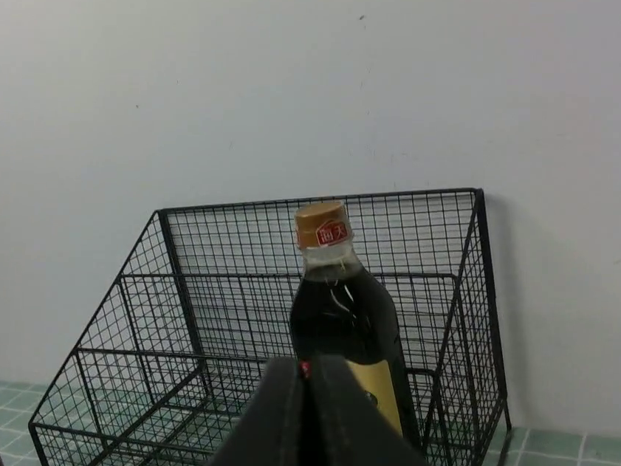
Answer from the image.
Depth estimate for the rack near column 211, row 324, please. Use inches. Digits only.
30.8
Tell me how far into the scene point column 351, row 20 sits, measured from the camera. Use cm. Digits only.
59.7
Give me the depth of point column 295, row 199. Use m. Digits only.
0.682
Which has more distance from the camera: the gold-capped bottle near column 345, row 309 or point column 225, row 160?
point column 225, row 160
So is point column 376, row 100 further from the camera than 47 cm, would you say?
Yes.
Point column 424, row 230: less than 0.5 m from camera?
No.
